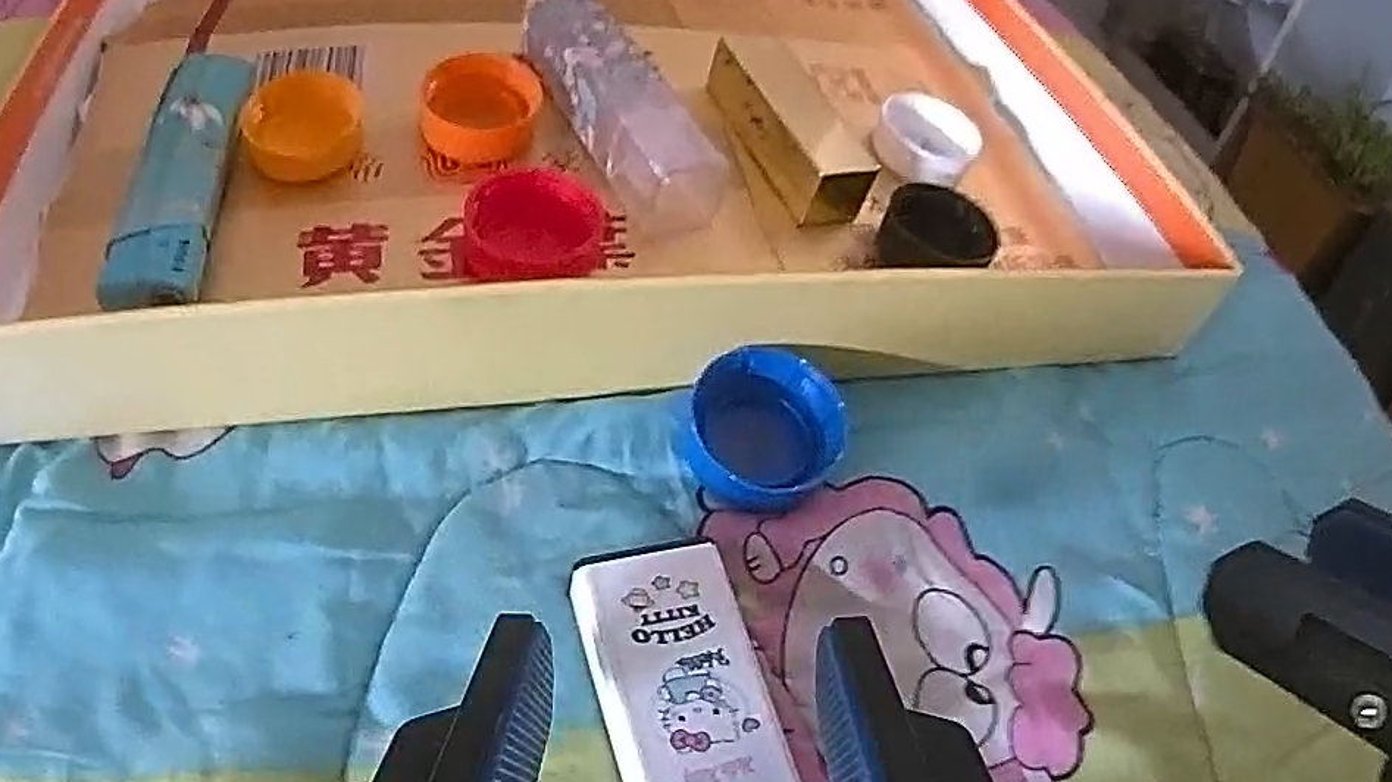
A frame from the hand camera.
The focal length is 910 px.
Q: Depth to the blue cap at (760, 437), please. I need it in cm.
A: 17.5 centimetres.
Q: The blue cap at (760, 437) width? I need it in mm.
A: I'd put it at 30 millimetres.
